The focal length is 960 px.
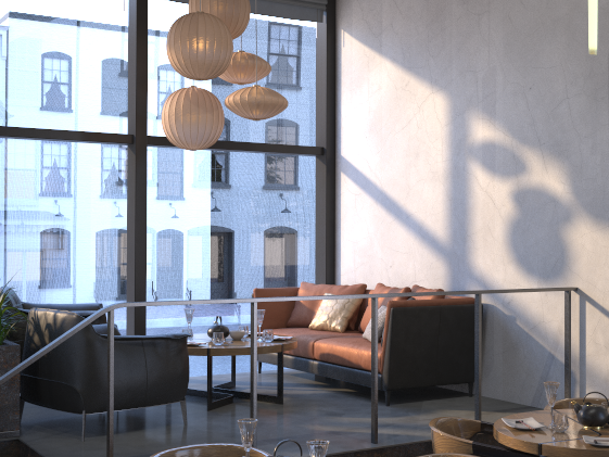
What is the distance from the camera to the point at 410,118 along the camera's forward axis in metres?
7.96

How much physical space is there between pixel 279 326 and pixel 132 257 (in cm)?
140

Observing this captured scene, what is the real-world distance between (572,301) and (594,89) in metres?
1.41

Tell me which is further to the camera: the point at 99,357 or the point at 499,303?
the point at 499,303

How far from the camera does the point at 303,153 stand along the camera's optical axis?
8918 millimetres

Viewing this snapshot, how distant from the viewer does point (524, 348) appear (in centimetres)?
671

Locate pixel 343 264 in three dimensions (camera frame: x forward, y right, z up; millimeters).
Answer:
(8877, 363, -330)

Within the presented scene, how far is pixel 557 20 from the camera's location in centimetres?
645

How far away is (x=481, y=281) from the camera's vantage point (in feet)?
23.4

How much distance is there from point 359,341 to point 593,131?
7.77 feet

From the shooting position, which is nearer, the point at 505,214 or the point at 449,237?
the point at 505,214

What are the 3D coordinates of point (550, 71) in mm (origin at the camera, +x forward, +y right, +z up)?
(6501, 1693, 1084)

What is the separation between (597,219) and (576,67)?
1034 millimetres

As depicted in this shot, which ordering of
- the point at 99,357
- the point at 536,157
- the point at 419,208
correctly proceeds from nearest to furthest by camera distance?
the point at 99,357 → the point at 536,157 → the point at 419,208

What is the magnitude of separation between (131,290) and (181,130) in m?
1.64

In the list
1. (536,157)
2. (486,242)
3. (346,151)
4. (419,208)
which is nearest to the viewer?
(536,157)

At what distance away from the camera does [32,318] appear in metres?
6.09

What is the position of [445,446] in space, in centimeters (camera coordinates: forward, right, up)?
(472, 70, -108)

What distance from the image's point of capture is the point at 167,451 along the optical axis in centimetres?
439

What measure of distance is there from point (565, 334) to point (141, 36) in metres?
4.26

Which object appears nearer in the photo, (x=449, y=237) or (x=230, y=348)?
(x=230, y=348)

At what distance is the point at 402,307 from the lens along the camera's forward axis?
6.67 meters

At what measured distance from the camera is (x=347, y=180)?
8824 mm
